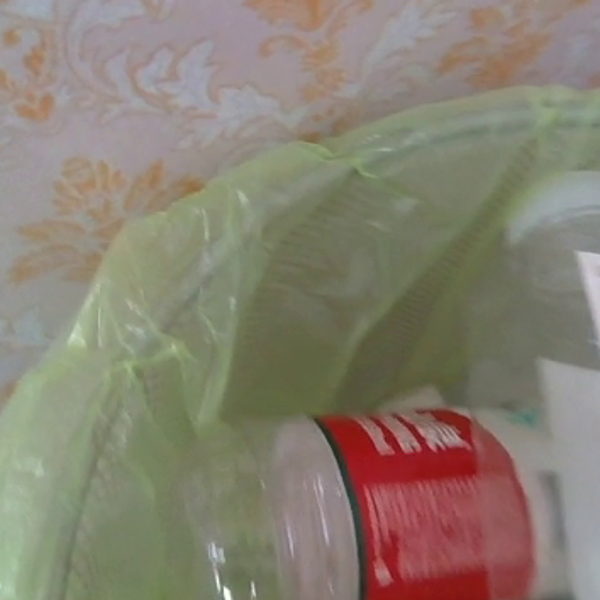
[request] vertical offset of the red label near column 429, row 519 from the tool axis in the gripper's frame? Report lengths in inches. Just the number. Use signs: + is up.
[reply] -2
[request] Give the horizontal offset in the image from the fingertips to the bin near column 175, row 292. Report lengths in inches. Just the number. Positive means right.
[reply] -1
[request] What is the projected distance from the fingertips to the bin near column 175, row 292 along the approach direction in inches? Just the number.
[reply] 3
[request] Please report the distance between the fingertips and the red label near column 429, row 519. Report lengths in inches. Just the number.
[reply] 3
